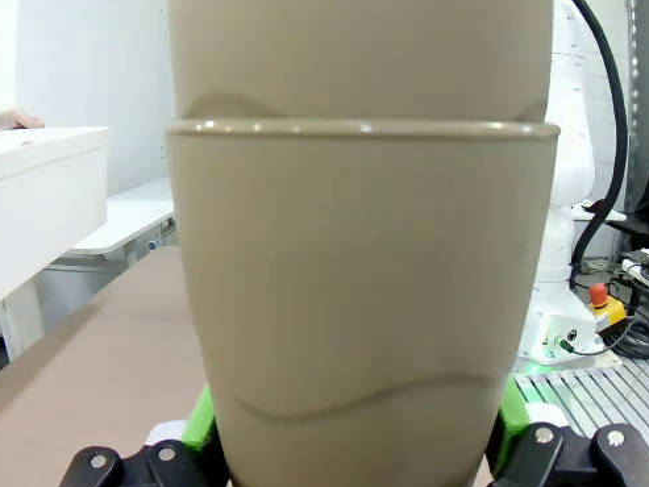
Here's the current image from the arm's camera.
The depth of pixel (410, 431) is 8 centimetres.
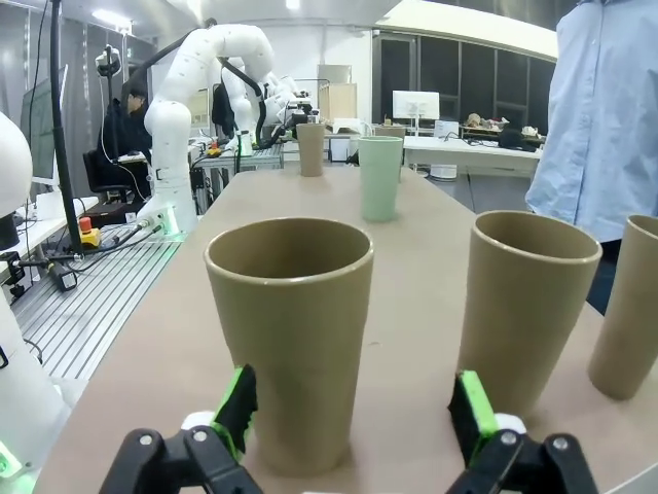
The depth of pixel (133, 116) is 265 centimetres.
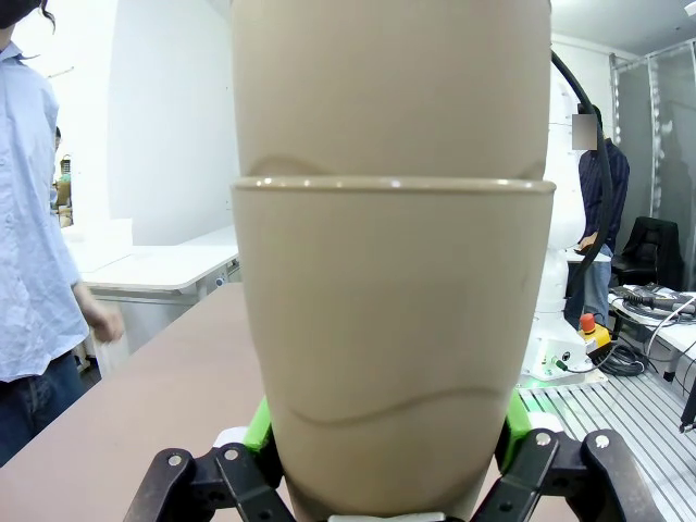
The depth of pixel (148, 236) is 205 centimetres.
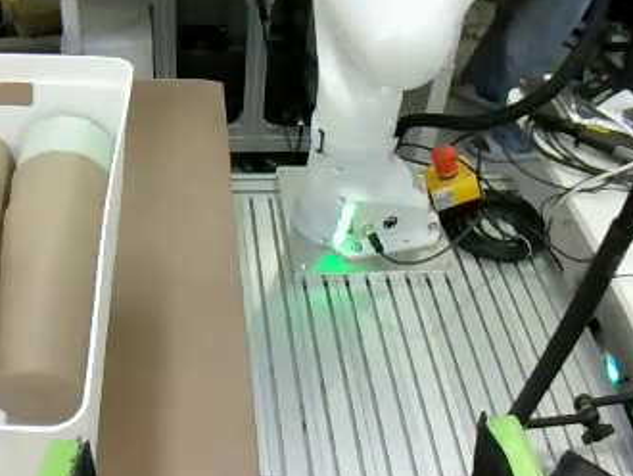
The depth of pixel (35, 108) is 55 centimetres.
